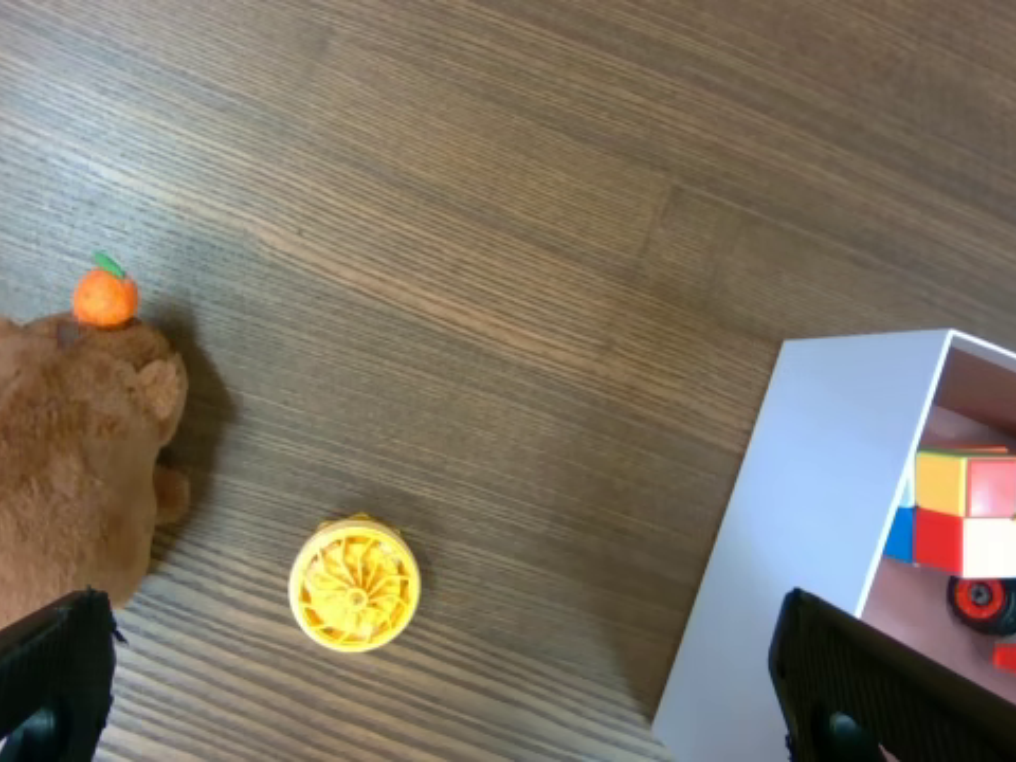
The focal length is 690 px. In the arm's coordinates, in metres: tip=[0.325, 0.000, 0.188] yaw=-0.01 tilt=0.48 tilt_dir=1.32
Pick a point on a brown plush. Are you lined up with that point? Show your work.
Brown plush: at (20, 496)
Where the gripper would land: (385, 466)
Gap right in the image ~ -0.109 m
Gap up in the image ~ 0.000 m
Image right, in the arm's axes = (cos(yaw), sin(yaw)) = (cos(-0.01), sin(-0.01)) = (1.000, -0.010)
Image up, in the arm's axes = (-sin(yaw), cos(yaw)) = (0.010, 1.000)
Move = gap right * image right + gap up * image up = -0.109 * (1.000, -0.010) + 0.000 * (0.010, 1.000) = (-0.109, 0.001) m
Target = tip + move = (0.325, 0.000) + (-0.109, 0.001) = (0.216, 0.001) m
Length of the move = sqrt((-0.109)**2 + 0.001**2) = 0.109 m
Lined up (within 0.02 m)? 0.109 >= 0.02, so no
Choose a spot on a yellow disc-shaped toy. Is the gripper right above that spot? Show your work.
Yellow disc-shaped toy: at (354, 585)
Where the gripper would land: (385, 466)
Gap right in the image ~ -0.013 m
Gap up in the image ~ -0.043 m
Image right, in the arm's axes = (cos(yaw), sin(yaw)) = (cos(-0.01), sin(-0.01)) = (1.000, -0.010)
Image up, in the arm's axes = (-sin(yaw), cos(yaw)) = (0.010, 1.000)
Move = gap right * image right + gap up * image up = -0.013 * (1.000, -0.010) + (-0.043) * (0.010, 1.000) = (-0.013, -0.043) m
Target = tip + move = (0.325, 0.000) + (-0.013, -0.043) = (0.312, -0.043) m
Length of the move = sqrt((-0.013)**2 + (-0.043)**2) = 0.045 m
Lined up (within 0.02 m)? 0.045 >= 0.02, so no
